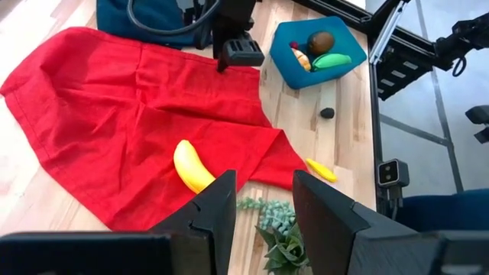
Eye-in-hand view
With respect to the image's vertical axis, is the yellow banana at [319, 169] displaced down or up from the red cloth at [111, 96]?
down
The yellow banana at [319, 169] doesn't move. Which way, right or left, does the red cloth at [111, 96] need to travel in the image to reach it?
right
